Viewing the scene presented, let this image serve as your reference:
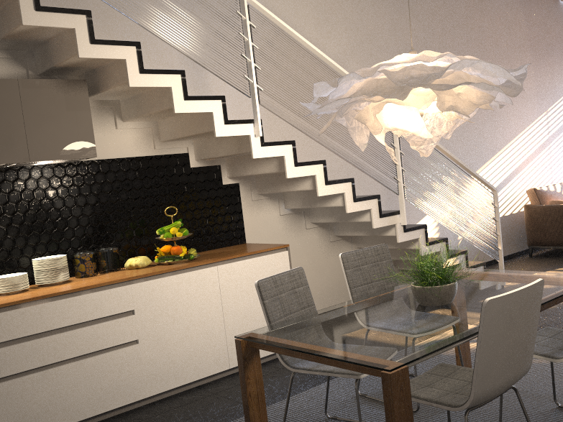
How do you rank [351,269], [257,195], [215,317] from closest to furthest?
[351,269]
[215,317]
[257,195]

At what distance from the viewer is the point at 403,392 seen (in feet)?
7.64

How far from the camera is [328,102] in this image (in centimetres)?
321

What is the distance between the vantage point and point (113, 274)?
452 cm

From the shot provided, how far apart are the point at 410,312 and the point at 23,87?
282 cm

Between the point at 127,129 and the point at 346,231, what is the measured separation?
230cm

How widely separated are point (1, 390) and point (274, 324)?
1.76 m

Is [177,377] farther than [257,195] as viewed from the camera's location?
No

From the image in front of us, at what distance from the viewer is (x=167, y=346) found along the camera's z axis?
445 centimetres

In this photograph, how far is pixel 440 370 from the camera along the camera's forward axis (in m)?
2.96

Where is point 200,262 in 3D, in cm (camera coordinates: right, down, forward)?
(-59, 37, 468)

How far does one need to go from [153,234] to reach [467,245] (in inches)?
166

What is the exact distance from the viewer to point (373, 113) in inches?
116

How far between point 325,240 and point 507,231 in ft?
10.7

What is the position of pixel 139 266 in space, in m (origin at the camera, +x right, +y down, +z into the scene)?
(-1.03, 0.40, 4.66)

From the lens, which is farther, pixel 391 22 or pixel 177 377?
pixel 391 22

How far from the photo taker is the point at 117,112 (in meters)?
4.91

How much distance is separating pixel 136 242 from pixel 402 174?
232 centimetres

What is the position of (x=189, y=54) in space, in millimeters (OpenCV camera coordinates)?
(-601, -1027, 4238)

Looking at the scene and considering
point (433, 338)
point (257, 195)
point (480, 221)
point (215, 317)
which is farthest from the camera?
point (480, 221)

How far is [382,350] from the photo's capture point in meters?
2.53

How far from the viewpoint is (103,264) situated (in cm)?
466
